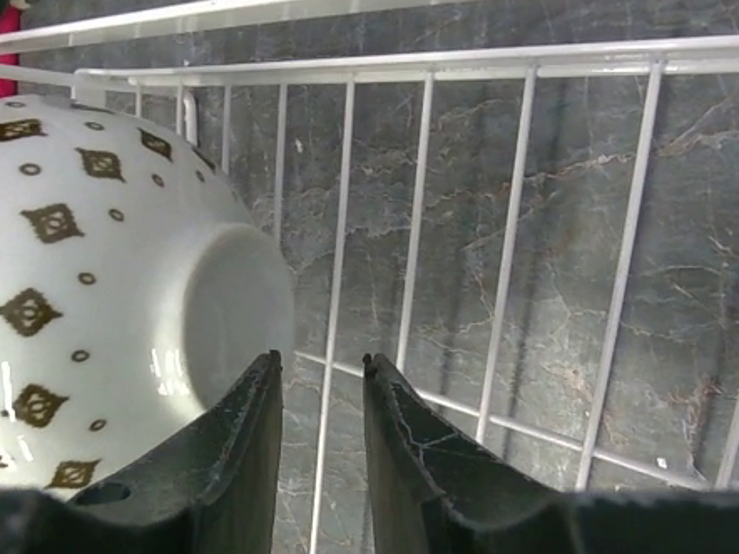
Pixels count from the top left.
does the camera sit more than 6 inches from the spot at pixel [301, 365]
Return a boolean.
true
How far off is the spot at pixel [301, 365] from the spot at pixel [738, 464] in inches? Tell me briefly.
~6.2 inches
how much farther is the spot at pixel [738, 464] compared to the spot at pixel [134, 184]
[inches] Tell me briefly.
Close to 1.4 inches.
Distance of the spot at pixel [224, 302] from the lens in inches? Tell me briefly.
About 5.5 inches from the camera.
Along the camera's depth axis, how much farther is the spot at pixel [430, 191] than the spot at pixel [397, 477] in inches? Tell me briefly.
5.4 inches.
